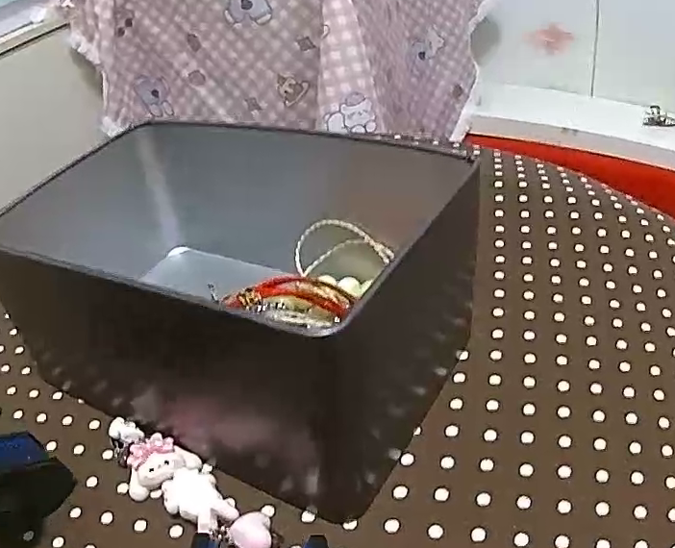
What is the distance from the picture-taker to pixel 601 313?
213 millimetres

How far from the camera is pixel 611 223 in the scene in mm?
260

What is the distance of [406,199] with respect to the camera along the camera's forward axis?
0.634 feet

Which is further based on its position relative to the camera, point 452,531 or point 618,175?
point 618,175

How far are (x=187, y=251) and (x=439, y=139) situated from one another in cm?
101.1

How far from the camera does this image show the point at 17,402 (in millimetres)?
198

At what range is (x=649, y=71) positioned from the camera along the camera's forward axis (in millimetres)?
1284

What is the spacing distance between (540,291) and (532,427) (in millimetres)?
69

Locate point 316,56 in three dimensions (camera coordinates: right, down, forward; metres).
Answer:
(-0.022, -0.326, 0.848)

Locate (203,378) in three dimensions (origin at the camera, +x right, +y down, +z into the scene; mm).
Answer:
(-32, 25, 141)

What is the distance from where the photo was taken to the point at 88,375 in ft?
0.588

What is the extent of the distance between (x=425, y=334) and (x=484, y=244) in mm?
108

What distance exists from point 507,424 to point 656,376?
0.206 ft

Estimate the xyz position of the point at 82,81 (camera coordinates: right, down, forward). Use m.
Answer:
(-0.427, -0.359, 0.947)

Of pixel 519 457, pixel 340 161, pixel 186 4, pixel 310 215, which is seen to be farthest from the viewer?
pixel 186 4

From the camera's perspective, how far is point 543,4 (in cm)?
131.0

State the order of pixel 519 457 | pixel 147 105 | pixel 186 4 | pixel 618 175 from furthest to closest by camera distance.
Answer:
1. pixel 618 175
2. pixel 147 105
3. pixel 186 4
4. pixel 519 457

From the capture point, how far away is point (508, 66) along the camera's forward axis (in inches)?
56.46

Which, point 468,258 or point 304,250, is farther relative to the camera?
point 304,250

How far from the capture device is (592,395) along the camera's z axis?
0.181 m

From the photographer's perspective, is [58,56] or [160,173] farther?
[58,56]

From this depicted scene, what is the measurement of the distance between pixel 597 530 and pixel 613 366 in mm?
67

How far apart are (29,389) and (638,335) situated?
23.2 cm
